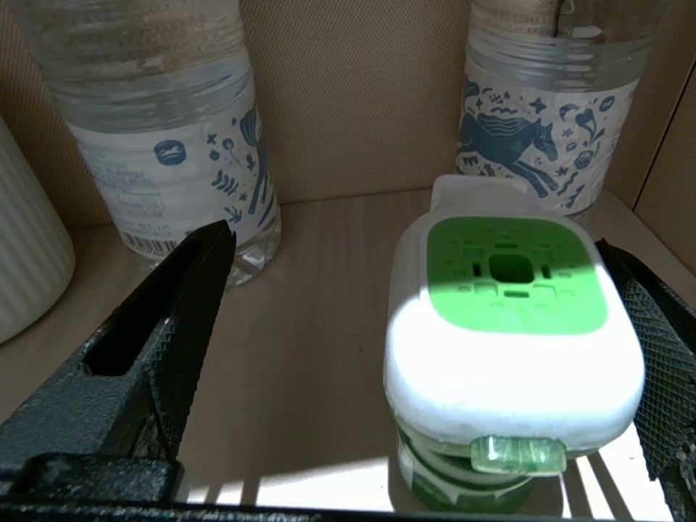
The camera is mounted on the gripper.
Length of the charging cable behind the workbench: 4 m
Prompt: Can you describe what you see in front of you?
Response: My two black gripper fingers are on either side of a container with a white and green lid, with two clear bottles with blue-patterned labels behind it and a white ribbed object at the left, all on a light wood-look surface.

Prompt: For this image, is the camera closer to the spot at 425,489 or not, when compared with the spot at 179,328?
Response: Nope

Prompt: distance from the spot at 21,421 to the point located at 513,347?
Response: Approx. 7.6 centimeters

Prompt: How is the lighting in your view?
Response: It's uneven, with bright light at the lower right and shade towards the back.

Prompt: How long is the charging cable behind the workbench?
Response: 4 m

